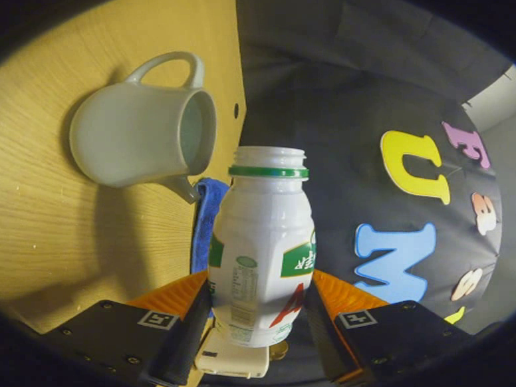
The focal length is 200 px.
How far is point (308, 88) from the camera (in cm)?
50.1
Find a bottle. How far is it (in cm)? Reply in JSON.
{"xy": [262, 251], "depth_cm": 9.1}
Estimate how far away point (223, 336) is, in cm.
11.8
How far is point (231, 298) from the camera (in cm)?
10.2
